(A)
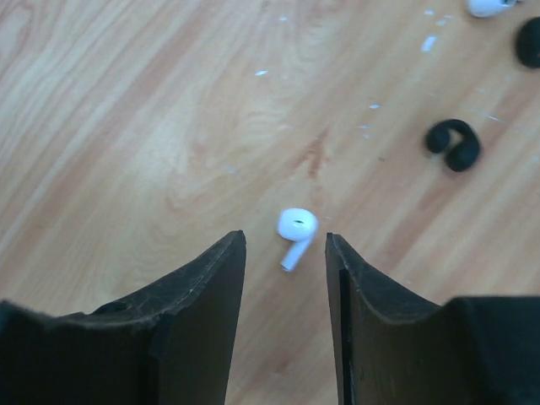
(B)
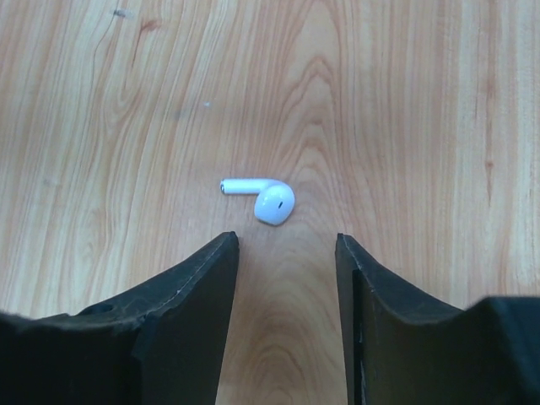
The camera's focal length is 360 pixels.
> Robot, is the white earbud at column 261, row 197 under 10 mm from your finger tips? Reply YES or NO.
NO
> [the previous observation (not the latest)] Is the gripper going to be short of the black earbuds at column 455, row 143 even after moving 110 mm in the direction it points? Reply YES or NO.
NO
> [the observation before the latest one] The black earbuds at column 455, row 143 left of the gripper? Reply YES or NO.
NO
